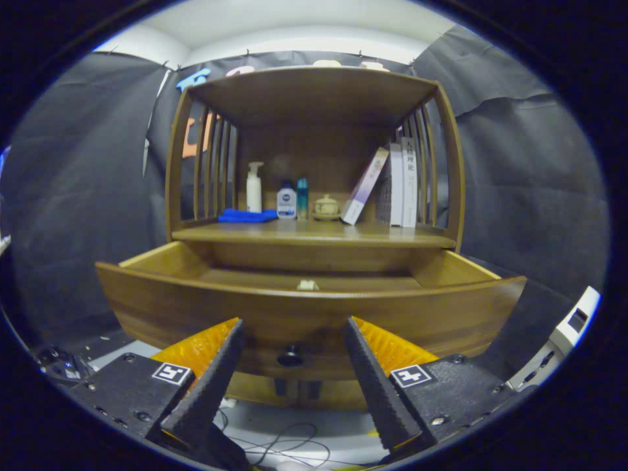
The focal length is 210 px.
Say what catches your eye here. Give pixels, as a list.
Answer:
- countertop [307, 232]

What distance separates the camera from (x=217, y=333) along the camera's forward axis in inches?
4.41

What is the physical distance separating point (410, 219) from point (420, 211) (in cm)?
3.7

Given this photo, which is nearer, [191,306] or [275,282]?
[191,306]

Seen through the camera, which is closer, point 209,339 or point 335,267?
point 209,339

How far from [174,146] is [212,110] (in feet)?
0.749

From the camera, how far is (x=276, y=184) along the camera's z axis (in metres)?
0.663

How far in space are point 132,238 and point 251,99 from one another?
1028mm

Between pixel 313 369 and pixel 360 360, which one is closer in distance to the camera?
pixel 360 360

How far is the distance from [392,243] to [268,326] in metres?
0.240

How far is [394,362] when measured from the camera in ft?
0.266

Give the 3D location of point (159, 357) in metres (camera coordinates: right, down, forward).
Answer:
(-0.079, 0.073, 0.067)

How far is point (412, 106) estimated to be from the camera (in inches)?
15.94

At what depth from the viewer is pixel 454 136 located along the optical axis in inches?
11.11

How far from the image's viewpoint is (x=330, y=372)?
18.2cm

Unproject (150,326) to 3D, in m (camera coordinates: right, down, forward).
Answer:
(-0.203, 0.131, 0.179)

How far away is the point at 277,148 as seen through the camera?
638 mm

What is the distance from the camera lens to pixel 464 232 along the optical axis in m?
0.813
